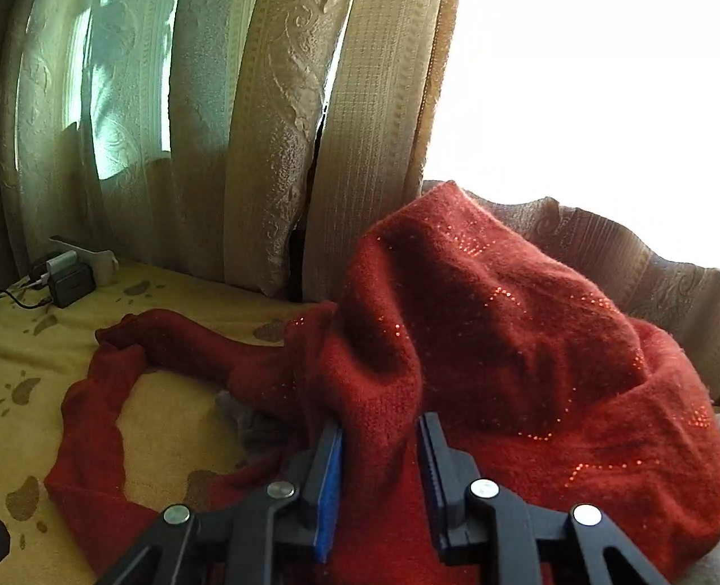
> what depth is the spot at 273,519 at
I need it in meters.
About 0.061 m.
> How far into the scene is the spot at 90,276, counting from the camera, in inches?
Around 15.0 in.
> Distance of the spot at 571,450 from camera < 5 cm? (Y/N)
N
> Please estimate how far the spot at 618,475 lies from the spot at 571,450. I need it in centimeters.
Around 2.5 cm, point to point.
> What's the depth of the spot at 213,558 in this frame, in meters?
Roughly 0.057 m.
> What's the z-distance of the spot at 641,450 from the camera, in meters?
0.096 m.
